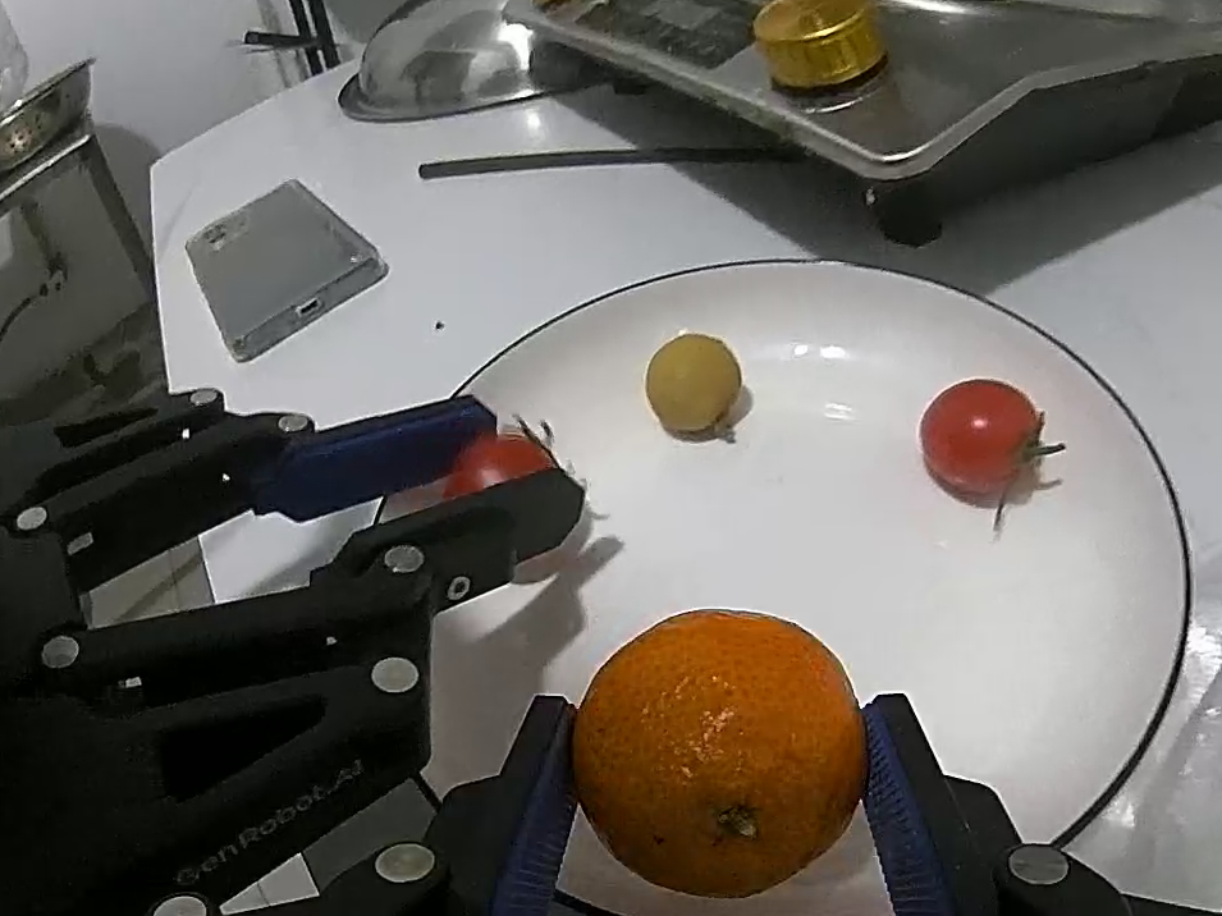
Moving at the same steady speed straight from the camera, which could the gripper reach first, the red tomato at pixel column 982, row 435 or the orange at pixel column 718, row 734?
The orange.
For the slowest grab of the white plate at pixel column 1031, row 642, should the gripper parked at the right or left edge of the picture be used?
Left.
If you set aside whichever of the orange at pixel column 718, row 734 and the red tomato at pixel column 982, row 435 is farther from the camera, is the orange at pixel column 718, row 734 what remains?
Yes.
To put the red tomato at pixel column 982, row 435 on the opposite side of the orange at pixel column 718, row 734 in the camera's view, should it be moved right or left?
Left.
With the camera turned upside down around its lens axis, which side of the red tomato at pixel column 982, row 435 would the orange at pixel column 718, row 734 be on, left or right?
Right.
